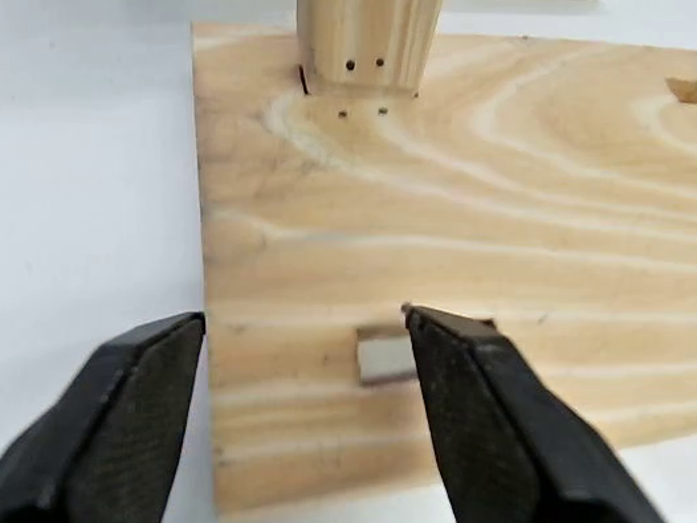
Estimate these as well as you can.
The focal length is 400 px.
Prompt: The spot at (206, 174) from the spot at (518, 305), distance in metres?
Response: 0.102 m

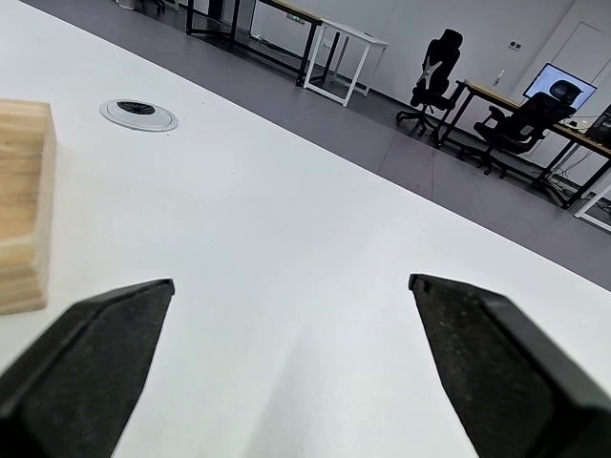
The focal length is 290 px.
Prompt: The spot at (516, 265) from the spot at (38, 107), distance in metres?
Response: 0.478 m

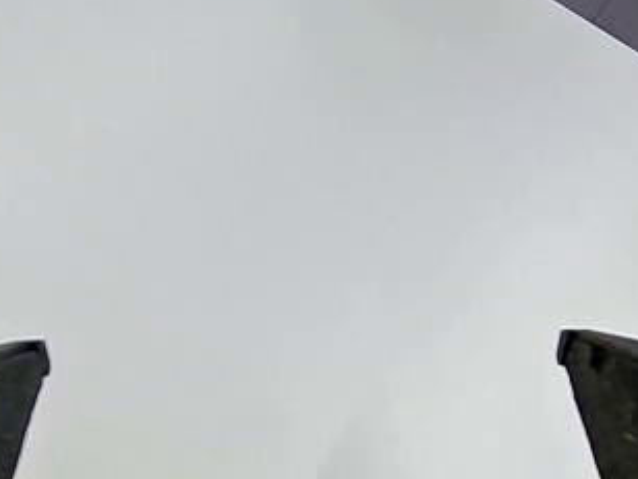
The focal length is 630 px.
Prompt: The spot at (233, 388) from the spot at (214, 310), distance in metres?
Response: 0.024 m

